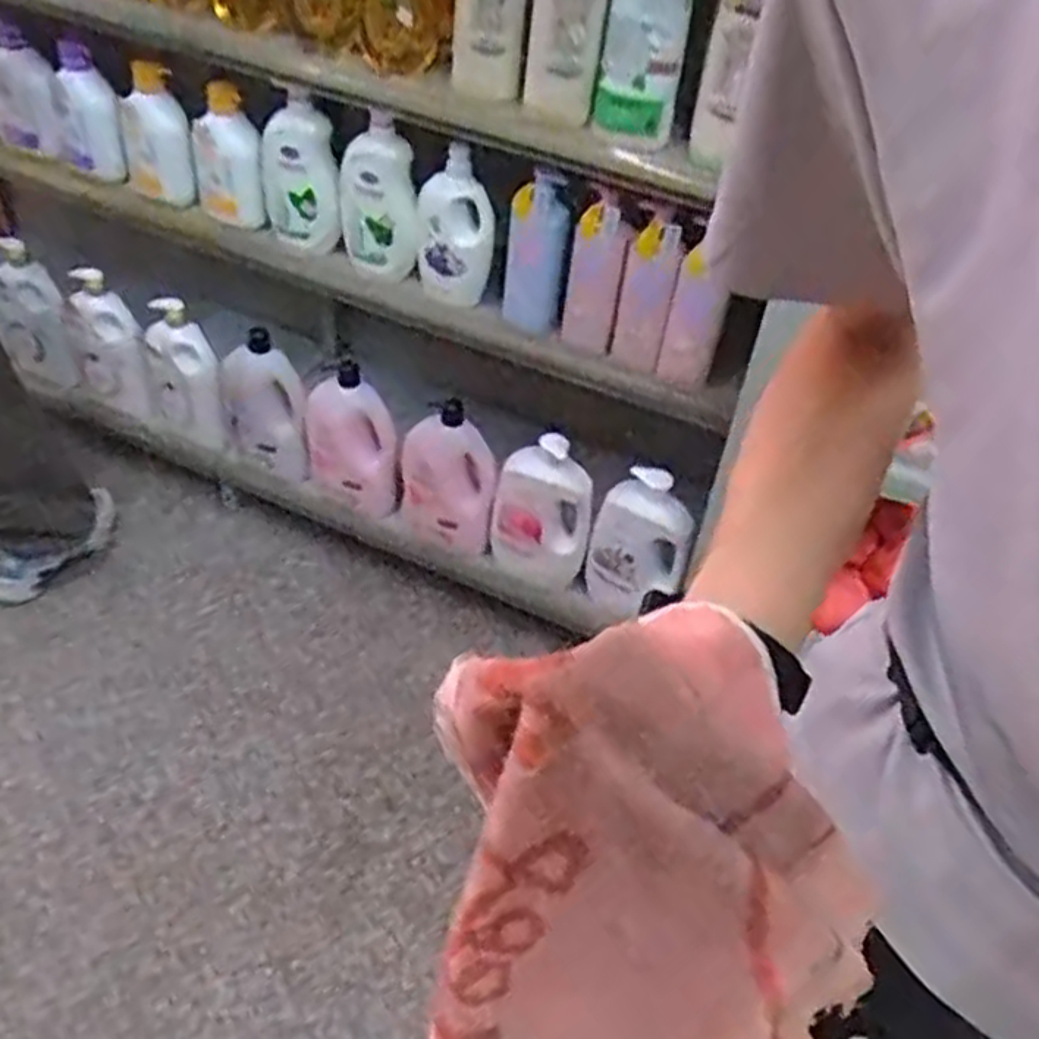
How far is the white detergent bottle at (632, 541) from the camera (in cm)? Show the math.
Edges: (662, 468), (618, 616)
Actual span ≈ 23.6 cm
Span in the image = √((662 − 618)² + (616 − 468)²) = 154 px
Focal length ≈ 1000 px
Depth = focal length × actual span ÷ span in the image = 1000 × 23.6 ÷ 154 = 153.2 cm
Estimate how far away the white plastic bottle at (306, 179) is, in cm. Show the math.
Edges: (294, 85), (303, 250)
Actual span ≈ 24.0 cm
Span in the image = √((303 − 294)² + (250 − 85)²) = 165 px
Depth = focal length × actual span ÷ span in the image = 1000 × 24.0 ÷ 165 = 145.5 cm
